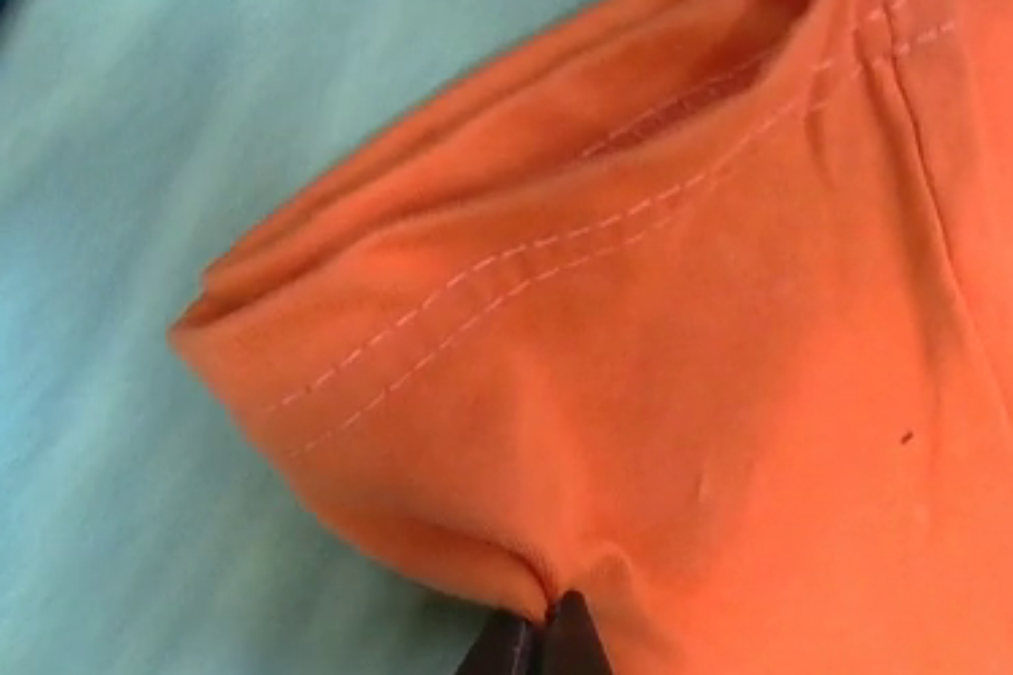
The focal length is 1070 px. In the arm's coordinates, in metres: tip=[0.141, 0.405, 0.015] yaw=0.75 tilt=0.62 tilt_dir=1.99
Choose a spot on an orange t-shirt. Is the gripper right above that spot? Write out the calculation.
Orange t-shirt: pixel (916, 304)
Where the gripper would land: (537, 606)
Offset right in the image ~ 0.057 m
Offset up in the image ~ 0.040 m
Image right, in the arm's axes = (cos(yaw), sin(yaw)) = (cos(0.75), sin(0.75)) = (0.732, 0.682)
Image up, in the arm's axes = (-sin(yaw), cos(yaw)) = (-0.682, 0.732)
Move = offset right * image right + offset up * image up = 0.057 * (0.732, 0.682) + 0.040 * (-0.682, 0.732) = (0.014, 0.068) m
Target = tip + move = (0.141, 0.405) + (0.014, 0.068) = (0.155, 0.473) m
Length of the move = sqrt(0.014**2 + 0.068**2) = 0.069 m
Lined up (within 0.02 m)? 0.069 >= 0.02, so no
